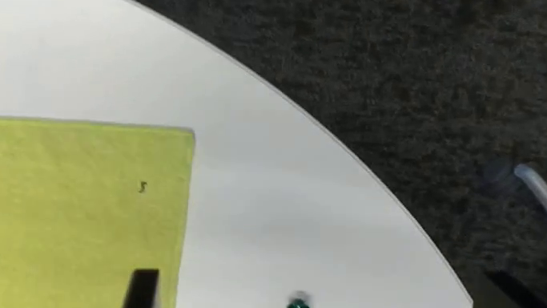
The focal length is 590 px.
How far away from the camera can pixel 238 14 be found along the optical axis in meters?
1.196

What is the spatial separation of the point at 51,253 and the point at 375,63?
3.075 feet

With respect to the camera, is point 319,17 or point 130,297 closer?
point 130,297

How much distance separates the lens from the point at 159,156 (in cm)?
43.0

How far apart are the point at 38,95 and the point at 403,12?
95.9cm

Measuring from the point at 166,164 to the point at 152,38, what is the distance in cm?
9.0

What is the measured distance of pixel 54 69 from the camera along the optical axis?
0.408 m

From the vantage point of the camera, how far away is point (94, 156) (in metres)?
0.424

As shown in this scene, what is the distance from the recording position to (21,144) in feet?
1.362

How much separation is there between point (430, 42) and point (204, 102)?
0.927m

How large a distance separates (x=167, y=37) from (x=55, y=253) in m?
0.185

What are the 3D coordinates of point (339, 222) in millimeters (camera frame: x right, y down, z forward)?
(50, 53, 458)

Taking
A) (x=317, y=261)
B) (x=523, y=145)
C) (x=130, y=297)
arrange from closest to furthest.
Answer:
(x=130, y=297) < (x=317, y=261) < (x=523, y=145)

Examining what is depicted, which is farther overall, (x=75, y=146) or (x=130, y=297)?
(x=75, y=146)

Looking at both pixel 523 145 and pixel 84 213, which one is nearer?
pixel 84 213

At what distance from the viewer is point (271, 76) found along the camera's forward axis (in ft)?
4.040

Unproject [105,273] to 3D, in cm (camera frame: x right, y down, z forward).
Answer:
(-13.1, 9.3, 44.2)

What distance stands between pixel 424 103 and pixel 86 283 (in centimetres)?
98.0

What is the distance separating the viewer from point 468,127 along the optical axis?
1.306m

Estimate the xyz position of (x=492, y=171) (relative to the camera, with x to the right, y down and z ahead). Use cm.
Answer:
(46.7, 4.1, 133.0)

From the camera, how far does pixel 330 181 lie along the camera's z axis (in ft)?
1.477

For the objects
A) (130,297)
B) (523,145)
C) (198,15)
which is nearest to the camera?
(130,297)

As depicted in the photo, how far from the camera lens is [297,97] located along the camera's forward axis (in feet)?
4.096
